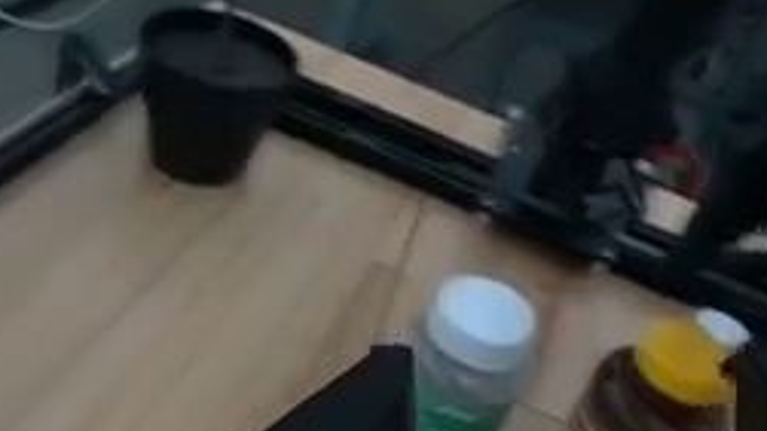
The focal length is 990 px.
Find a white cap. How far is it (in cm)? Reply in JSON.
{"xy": [481, 313], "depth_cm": 47.4}
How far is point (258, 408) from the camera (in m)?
0.590
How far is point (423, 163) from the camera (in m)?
0.866
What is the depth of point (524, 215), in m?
0.837
